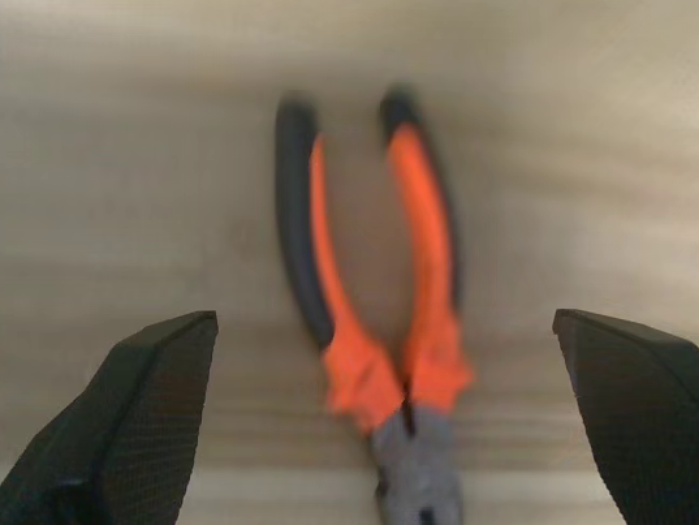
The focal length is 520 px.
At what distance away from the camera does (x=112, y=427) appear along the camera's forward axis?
0.196ft

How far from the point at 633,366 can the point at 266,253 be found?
103mm

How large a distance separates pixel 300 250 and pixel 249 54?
71 mm

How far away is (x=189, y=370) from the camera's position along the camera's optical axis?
3.33 inches

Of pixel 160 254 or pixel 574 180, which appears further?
pixel 574 180

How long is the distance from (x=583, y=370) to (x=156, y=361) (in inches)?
2.88

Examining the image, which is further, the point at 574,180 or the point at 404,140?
the point at 574,180

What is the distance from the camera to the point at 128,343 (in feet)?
0.253

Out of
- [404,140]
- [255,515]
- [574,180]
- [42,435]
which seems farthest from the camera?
[574,180]

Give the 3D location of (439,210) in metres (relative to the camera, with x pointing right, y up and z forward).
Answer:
(0.027, 0.016, 0.158)

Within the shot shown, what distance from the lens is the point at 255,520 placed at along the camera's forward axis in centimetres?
13.8

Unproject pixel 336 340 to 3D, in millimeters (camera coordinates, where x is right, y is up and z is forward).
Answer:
(-4, -22, 143)

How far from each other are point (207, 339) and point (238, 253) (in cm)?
6.0

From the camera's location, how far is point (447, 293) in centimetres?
15.3

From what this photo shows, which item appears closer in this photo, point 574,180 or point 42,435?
point 42,435

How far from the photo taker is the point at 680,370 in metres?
0.071

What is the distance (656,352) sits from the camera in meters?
0.075

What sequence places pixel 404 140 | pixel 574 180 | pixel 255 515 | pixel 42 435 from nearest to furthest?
pixel 42 435, pixel 255 515, pixel 404 140, pixel 574 180

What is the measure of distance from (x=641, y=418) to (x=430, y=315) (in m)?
0.077

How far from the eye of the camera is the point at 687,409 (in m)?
0.067

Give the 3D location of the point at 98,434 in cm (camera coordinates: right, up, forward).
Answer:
(-3.0, -2.0, 5.9)

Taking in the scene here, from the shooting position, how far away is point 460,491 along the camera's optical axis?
0.150m

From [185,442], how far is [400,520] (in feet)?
0.281
